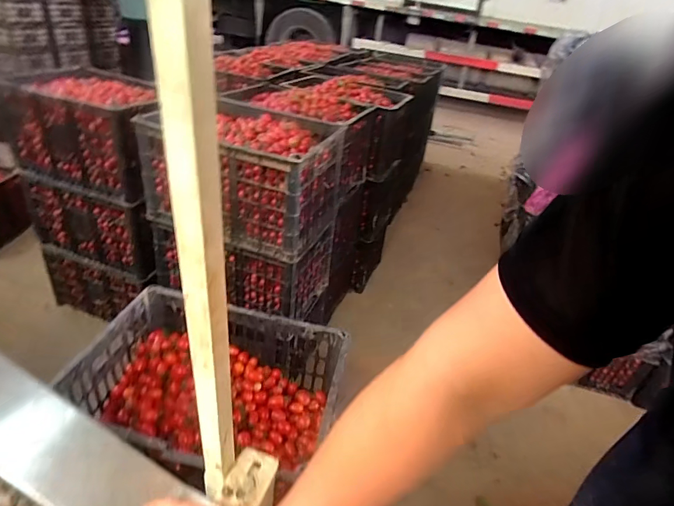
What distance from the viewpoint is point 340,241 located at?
61.08 inches

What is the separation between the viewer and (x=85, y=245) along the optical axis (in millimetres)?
1349

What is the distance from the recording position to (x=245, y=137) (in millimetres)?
1066

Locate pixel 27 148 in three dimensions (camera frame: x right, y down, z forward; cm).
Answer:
(-93.5, -31.4, 124.2)

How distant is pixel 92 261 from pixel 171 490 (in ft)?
3.729

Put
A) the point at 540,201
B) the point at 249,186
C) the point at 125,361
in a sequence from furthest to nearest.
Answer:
1. the point at 540,201
2. the point at 249,186
3. the point at 125,361

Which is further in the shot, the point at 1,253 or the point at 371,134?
the point at 1,253

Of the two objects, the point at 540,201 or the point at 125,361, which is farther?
the point at 540,201

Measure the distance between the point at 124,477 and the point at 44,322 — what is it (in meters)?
1.292

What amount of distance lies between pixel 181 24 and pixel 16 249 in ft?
6.338

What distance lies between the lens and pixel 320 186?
110.0 centimetres

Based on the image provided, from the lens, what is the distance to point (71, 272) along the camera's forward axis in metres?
1.432

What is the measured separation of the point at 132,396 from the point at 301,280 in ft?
1.783

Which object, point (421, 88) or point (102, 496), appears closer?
point (102, 496)

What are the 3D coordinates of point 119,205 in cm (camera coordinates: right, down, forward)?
(-63.1, -13.8, 119.0)

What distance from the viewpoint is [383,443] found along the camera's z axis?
269 mm

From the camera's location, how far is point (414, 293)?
68.46 inches

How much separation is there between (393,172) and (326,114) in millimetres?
473

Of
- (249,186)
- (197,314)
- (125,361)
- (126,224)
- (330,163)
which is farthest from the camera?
(126,224)

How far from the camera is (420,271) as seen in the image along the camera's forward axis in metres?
1.896

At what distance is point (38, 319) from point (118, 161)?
0.751m

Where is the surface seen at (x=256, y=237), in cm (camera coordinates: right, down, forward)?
(-20.8, -4.0, 106.1)

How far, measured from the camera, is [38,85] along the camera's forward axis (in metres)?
1.194
